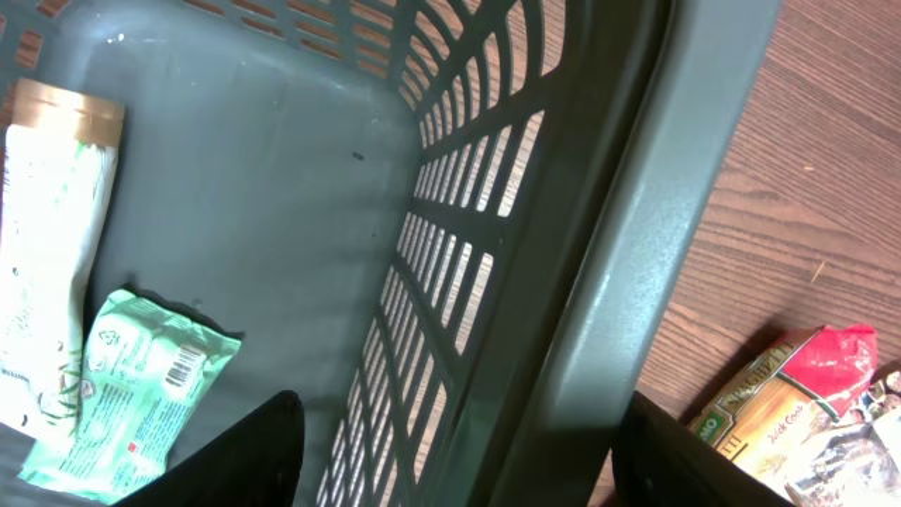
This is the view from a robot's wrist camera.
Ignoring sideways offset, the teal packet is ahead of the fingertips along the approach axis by sixteen centimetres.
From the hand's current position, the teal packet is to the left.
